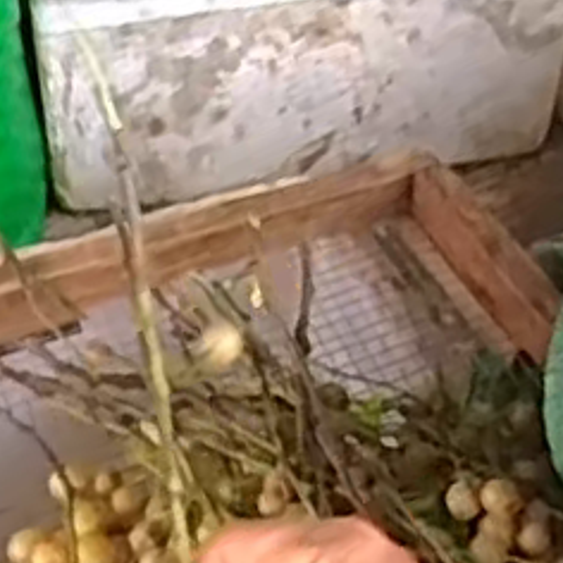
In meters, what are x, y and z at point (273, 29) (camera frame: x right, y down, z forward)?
(-0.007, -0.213, 1.128)

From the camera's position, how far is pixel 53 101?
3.727ft

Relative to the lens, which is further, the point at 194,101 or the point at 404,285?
the point at 194,101

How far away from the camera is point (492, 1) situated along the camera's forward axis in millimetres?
1161

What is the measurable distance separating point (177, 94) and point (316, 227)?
17.73 inches

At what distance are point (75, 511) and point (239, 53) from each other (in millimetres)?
624

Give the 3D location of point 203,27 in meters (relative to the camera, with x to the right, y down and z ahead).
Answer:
(-0.065, -0.214, 1.117)

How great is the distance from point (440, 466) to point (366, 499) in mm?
46

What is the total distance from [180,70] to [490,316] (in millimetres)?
513

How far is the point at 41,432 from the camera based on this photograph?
647 mm

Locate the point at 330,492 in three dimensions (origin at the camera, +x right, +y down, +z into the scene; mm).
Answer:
(19, 83, 540)

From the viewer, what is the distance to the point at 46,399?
2.139 feet

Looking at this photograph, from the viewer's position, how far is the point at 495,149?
4.189 feet

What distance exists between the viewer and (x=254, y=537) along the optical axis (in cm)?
39.6

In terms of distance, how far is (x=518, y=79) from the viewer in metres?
1.23

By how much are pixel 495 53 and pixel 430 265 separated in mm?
506

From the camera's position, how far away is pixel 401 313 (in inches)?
28.22

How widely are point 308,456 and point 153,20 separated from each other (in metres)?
0.63

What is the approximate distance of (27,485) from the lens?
63.8cm
